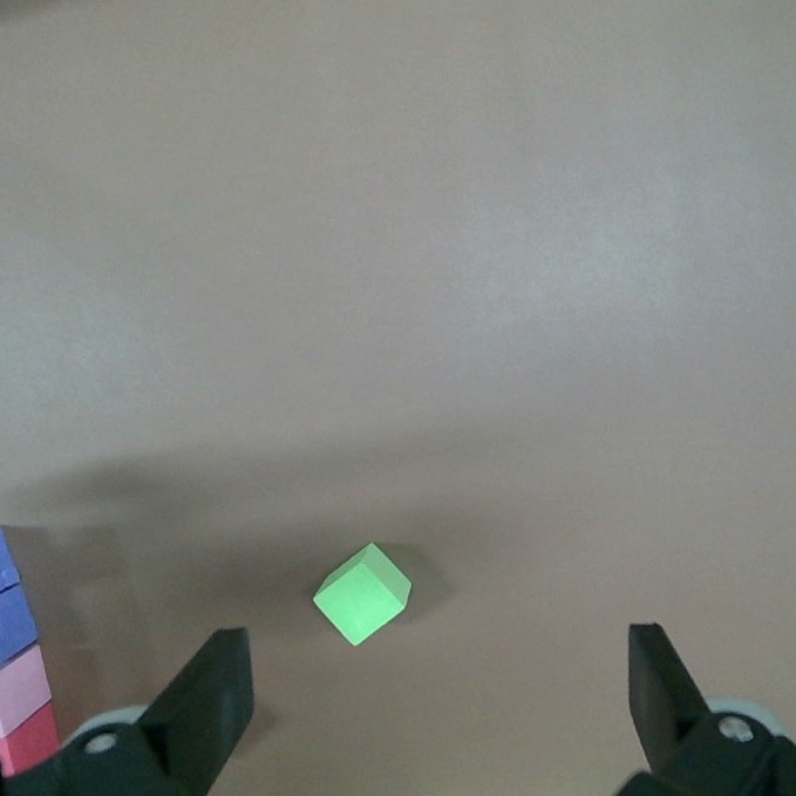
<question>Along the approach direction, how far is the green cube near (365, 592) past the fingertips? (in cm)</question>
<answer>40.0</answer>
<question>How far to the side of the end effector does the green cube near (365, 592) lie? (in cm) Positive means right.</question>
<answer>-9.3</answer>
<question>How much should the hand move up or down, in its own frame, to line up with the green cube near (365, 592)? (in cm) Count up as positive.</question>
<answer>-16.1</answer>
